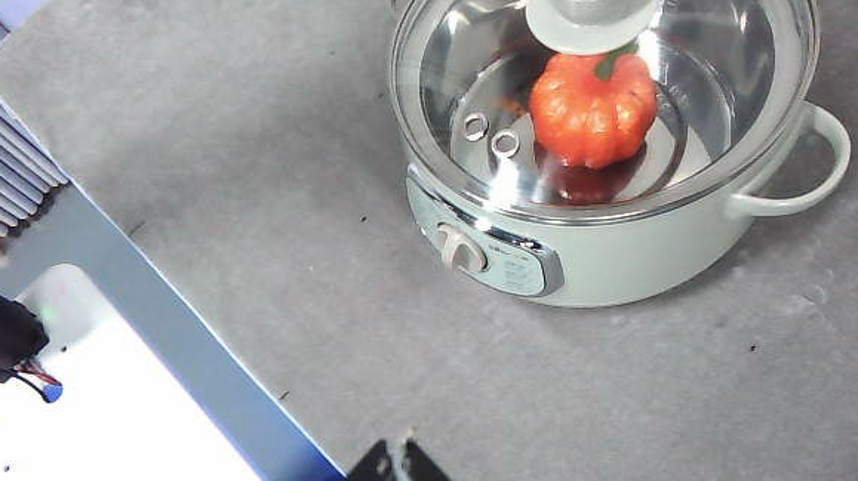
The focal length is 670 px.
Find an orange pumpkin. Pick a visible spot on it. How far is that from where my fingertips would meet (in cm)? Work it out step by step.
Where the fingertips would meet: pixel (395, 456), depth ≈ 13.4 cm
Orange pumpkin: pixel (593, 104), depth ≈ 41.6 cm
Forward = object depth - fingertip depth = 41.6 - 13.4 = 28.2 cm
Right of the fingertips ≈ 12.3 cm
Down from the fingertips ≈ -16.5 cm
Total distance = sqrt(forward^2 + right^2 + down^2) = sqrt(28.2^2 + 12.3^2 + (-16.5)^2) = 34.9 cm
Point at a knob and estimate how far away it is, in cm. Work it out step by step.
Position in the image: (461, 252)
Edges: (436, 234), (481, 270)
Span in pixels = sqrt((481 - 436)^2 + (270 - 234)^2) = 58 px
Physical span ≈ 3.7 cm
Depth = focal length * physical span / span in pixels = 670 * 3.7 / 58 = 42.7 cm
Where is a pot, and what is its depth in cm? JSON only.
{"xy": [553, 234], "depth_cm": 36.8}
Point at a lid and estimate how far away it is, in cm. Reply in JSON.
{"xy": [728, 42], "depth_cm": 42.1}
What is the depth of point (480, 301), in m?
0.50
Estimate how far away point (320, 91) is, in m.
0.60
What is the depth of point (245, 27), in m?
0.65
